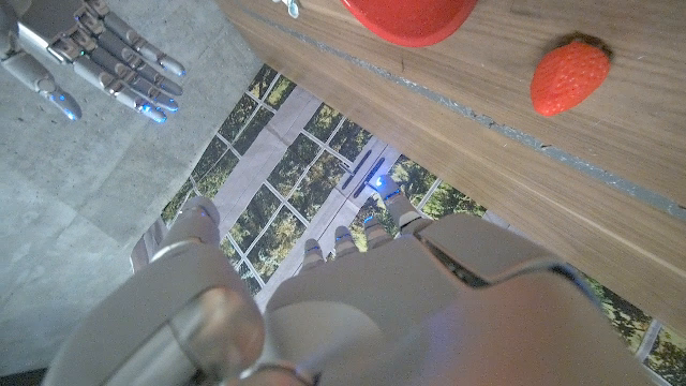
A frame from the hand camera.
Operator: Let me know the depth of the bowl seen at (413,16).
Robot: 209 mm
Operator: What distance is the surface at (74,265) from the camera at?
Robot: 907 mm
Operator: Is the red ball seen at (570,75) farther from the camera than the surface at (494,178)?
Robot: no
